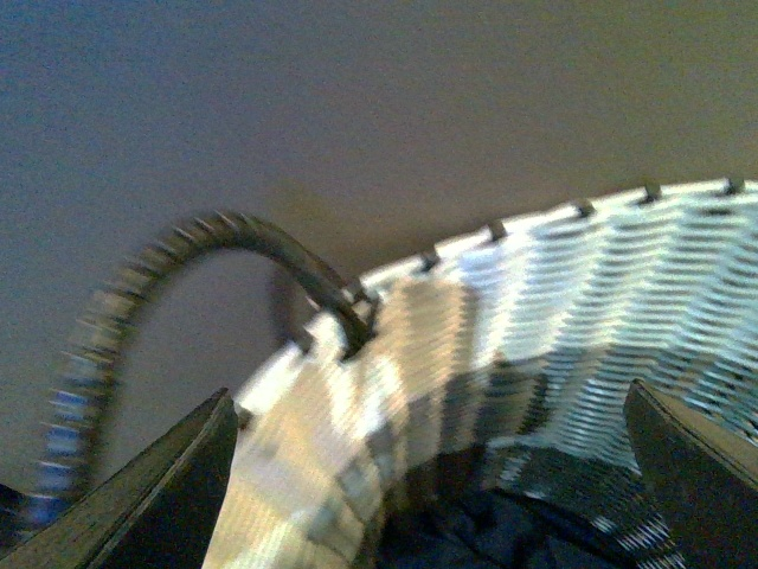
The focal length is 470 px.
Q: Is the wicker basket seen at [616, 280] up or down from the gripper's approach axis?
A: down
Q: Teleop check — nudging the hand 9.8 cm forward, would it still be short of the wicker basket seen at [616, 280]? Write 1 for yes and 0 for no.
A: 1
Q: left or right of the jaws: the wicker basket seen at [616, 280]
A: right
